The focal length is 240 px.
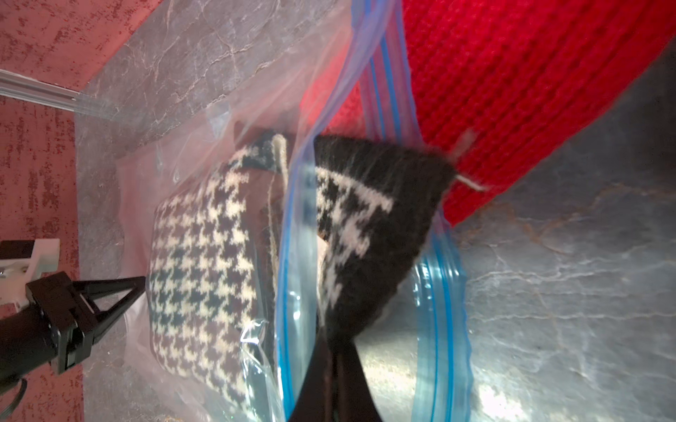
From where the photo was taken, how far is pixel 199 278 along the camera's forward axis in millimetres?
235

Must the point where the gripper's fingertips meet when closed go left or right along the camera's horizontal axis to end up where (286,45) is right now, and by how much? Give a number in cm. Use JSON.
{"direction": "left", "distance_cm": 4.3}

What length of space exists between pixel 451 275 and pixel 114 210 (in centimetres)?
55.8

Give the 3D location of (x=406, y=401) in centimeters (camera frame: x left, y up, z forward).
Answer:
(-4.7, -11.7, 15.3)

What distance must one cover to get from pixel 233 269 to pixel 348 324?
14.7cm

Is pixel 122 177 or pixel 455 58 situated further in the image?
pixel 122 177

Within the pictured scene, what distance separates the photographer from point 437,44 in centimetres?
12.0

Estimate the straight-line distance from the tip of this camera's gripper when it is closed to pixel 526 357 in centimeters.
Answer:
10.8

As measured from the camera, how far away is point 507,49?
0.109 metres

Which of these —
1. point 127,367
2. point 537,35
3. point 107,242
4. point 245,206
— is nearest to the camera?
point 537,35

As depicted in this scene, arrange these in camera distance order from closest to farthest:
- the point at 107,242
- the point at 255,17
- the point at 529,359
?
the point at 529,359
the point at 255,17
the point at 107,242

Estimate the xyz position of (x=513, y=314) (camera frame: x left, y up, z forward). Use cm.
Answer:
(-9.7, -5.4, 12.8)

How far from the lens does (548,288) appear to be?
121 millimetres

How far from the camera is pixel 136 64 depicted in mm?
376

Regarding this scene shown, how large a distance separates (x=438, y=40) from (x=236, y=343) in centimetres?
24.5

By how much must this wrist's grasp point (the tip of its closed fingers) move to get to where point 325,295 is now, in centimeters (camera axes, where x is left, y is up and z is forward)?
(0.4, 1.8, 0.1)

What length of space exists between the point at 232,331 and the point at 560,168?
24.7 cm

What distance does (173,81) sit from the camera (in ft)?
1.037

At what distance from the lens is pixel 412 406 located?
0.152 metres

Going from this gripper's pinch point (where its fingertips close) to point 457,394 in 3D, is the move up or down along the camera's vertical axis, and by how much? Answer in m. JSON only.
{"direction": "down", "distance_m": 0.051}

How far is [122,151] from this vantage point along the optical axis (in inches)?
16.11

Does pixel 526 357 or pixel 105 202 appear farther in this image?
pixel 105 202

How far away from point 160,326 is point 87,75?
0.505 metres

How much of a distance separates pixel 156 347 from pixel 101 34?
46.1cm

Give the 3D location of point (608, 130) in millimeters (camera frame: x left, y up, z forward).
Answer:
(-126, 34, 108)

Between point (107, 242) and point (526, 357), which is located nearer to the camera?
point (526, 357)

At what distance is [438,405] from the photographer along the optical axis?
0.143 m
